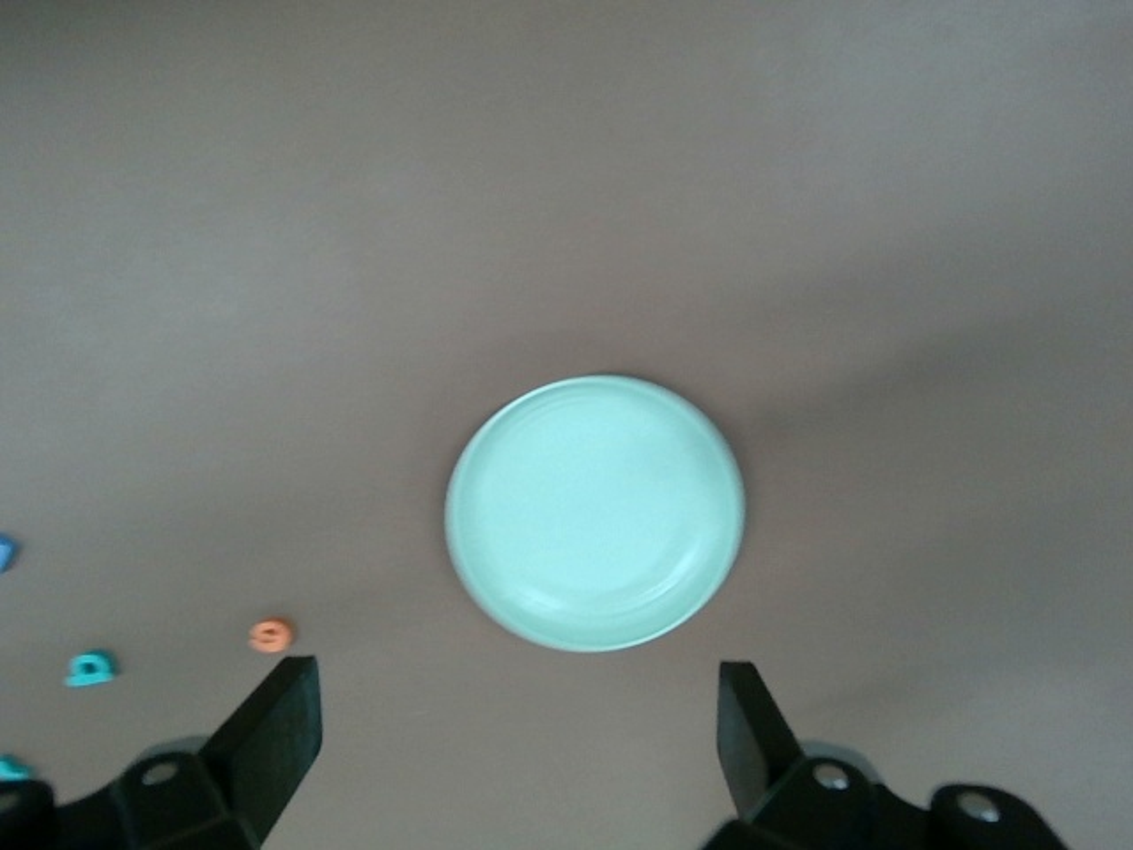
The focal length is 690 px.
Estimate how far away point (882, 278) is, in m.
0.45
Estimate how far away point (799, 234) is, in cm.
44.3
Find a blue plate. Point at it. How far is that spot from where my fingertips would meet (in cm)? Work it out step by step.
Where the fingertips would meet: pixel (525, 677), depth ~ 16.4 cm
Blue plate: pixel (595, 505), depth ~ 48.5 cm
Forward = object depth - fingertip depth = 48.5 - 16.4 = 32.1 cm
Right of the fingertips ~ 2.8 cm
Down from the fingertips ~ -0.5 cm
Total distance = sqrt(forward**2 + right**2 + down**2) = sqrt(32.1**2 + 2.8**2 + (-0.5)**2) = 32.2 cm
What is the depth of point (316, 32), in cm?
41.2
